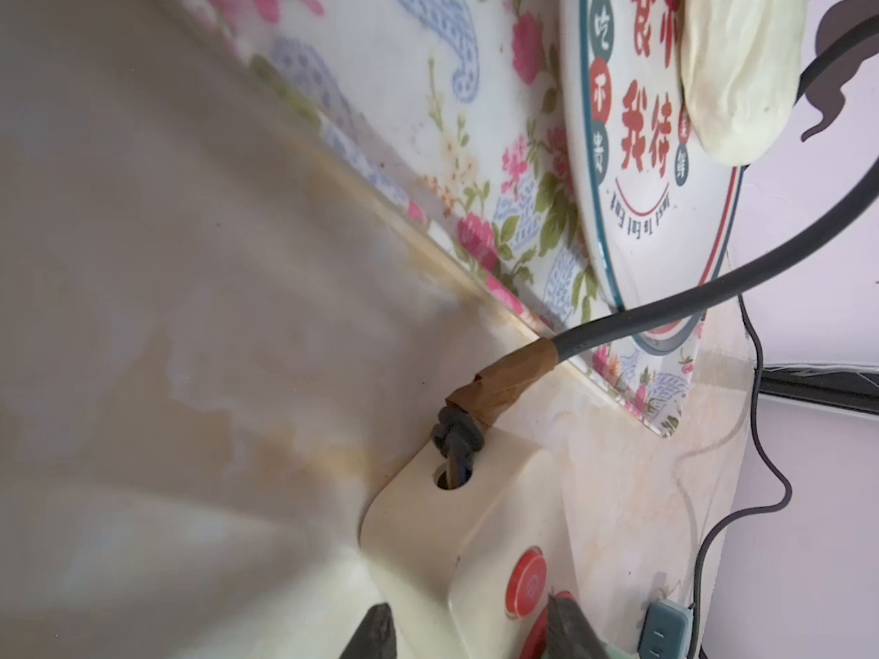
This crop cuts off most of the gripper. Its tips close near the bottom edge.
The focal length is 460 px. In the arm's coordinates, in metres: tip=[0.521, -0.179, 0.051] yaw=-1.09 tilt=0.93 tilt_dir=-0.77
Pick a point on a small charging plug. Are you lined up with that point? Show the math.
Small charging plug: pixel (667, 623)
Going straight down, the gripper lands at: (460, 630)
Gap right in the picture ≈ 0.264 m
Gap up in the picture ≈ -0.176 m
Picture right, in the arm's axes = (cos(yaw), sin(yaw)) = (cos(-1.09), sin(-1.09)) = (0.462, -0.887)
Picture up, in the arm's axes = (-sin(yaw), cos(yaw)) = (0.887, 0.462)
Move = gap right × picture right + gap up × picture up = 0.264 × (0.462, -0.887) + (-0.176) × (0.887, 0.462) = (-0.034, -0.315) m
Target = tip + move = (0.521, -0.179) + (-0.034, -0.315) = (0.487, -0.494) m
Length of the move = √((-0.034)² + (-0.315)²) = 0.317 m
Lined up (within 0.02 m)? 0.317 ≥ 0.02, so no
